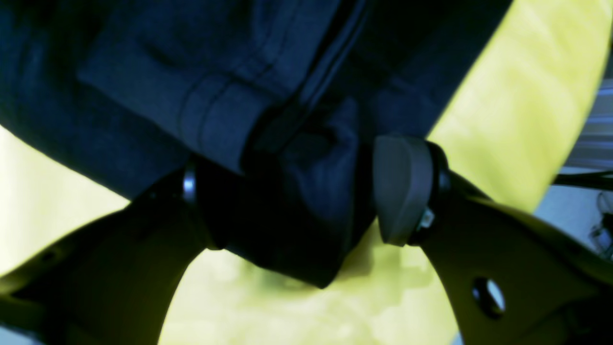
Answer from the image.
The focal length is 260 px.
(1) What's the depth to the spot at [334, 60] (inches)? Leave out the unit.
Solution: 5.2
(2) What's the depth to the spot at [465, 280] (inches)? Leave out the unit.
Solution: 2.9
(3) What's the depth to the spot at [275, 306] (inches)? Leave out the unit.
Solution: 5.8
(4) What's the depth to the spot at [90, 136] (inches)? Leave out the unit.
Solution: 4.7
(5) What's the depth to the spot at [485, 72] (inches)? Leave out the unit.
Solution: 6.4
